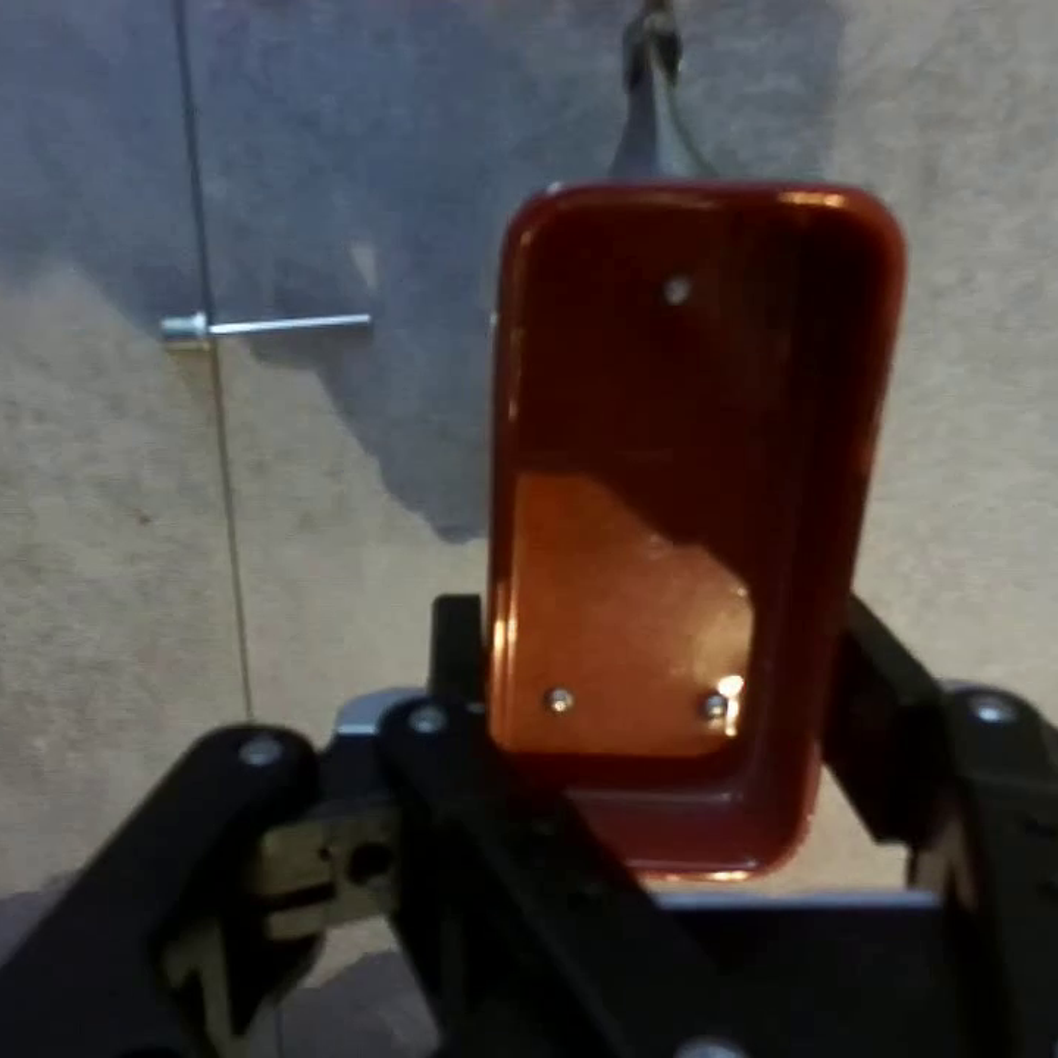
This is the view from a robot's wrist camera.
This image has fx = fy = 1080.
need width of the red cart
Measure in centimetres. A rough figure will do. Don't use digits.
Five centimetres
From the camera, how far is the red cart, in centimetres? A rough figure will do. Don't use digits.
Fourteen centimetres
